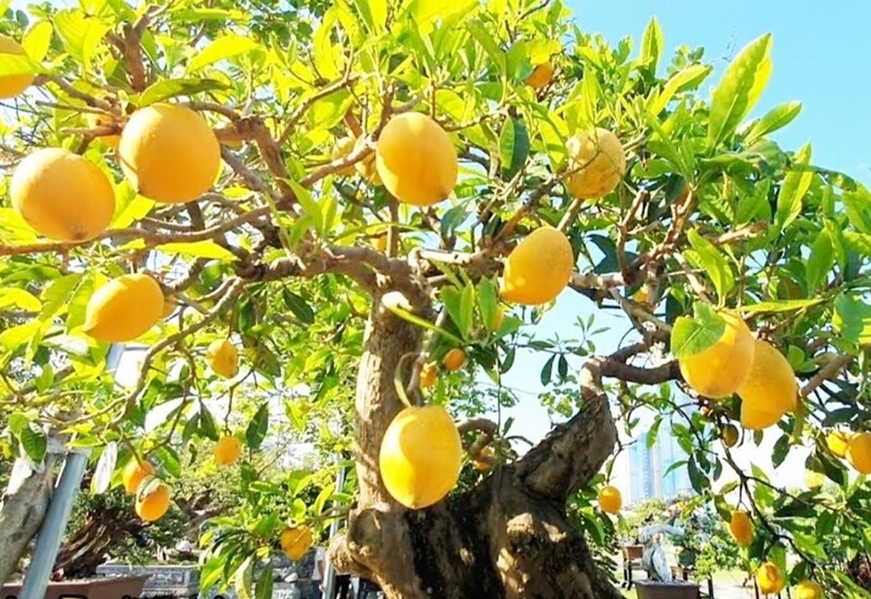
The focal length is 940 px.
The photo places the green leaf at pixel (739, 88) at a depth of 776 mm.
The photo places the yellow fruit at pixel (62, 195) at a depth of 670 mm.
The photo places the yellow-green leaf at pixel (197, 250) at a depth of 836 mm.
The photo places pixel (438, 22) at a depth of 812 mm.
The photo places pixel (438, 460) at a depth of 751 mm.
